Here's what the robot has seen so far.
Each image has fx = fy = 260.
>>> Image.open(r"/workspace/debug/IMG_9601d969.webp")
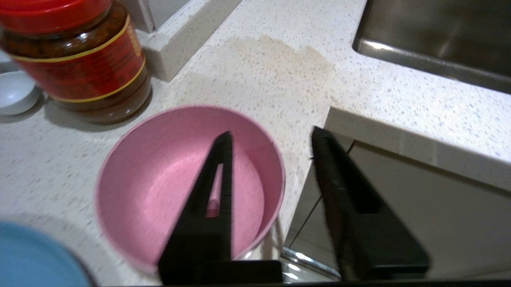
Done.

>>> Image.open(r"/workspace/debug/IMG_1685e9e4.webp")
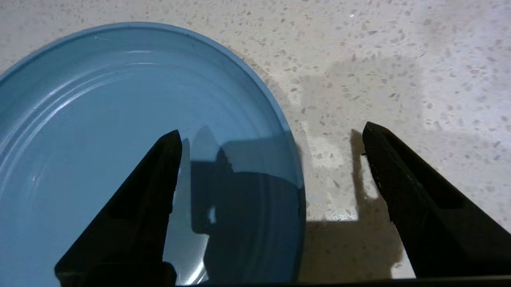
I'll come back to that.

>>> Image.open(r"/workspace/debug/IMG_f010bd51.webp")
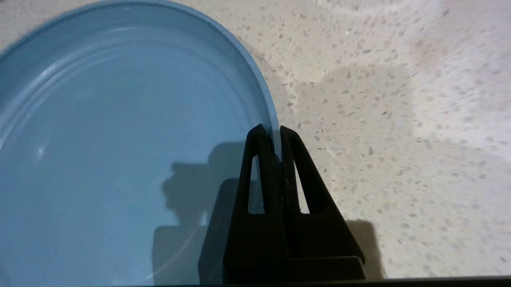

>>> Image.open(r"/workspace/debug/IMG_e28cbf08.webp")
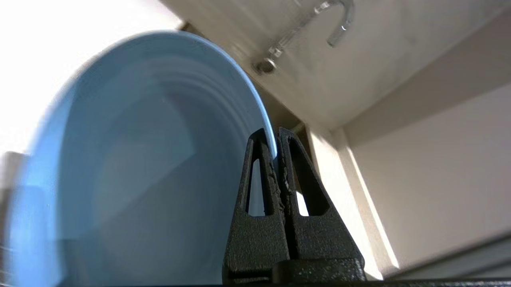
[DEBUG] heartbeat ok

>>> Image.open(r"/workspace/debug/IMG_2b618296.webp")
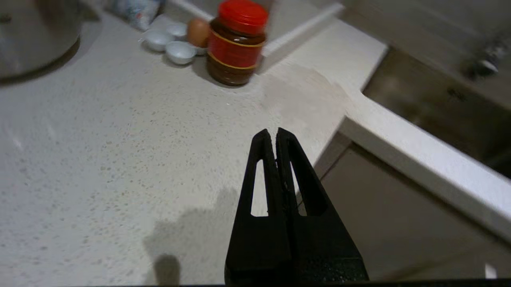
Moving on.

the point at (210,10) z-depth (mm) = 491
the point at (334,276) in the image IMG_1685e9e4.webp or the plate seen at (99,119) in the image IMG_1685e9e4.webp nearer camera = point at (334,276) in the image IMG_1685e9e4.webp
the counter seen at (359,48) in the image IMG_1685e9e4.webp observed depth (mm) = 148
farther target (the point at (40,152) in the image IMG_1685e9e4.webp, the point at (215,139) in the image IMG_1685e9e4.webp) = point at (40,152) in the image IMG_1685e9e4.webp
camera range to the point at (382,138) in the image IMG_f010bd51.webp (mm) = 142
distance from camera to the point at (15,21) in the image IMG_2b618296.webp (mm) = 309
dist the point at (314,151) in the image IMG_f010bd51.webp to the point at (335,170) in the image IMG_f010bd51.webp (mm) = 15
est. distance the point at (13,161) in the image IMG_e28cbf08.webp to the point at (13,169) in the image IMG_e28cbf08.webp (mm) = 8
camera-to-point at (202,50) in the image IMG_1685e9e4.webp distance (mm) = 152
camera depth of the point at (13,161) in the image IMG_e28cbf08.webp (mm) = 244
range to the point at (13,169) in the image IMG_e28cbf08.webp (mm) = 242
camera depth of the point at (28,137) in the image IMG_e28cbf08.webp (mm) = 259
